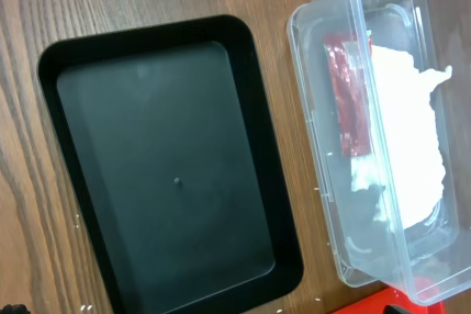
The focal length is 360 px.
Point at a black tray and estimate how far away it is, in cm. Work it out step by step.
Position in the image: (155, 94)
Edges: (79, 203), (275, 141)
Size in pixels = √((275 − 79)² + (203 − 141)²) = 206 px
Real size ≈ 19.6 cm
Distance = focal length × real size / size in pixels = 360 × 19.6 / 206 = 34.3 cm
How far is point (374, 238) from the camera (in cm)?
41.6
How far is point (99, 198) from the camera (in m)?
0.333
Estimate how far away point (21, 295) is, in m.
0.317
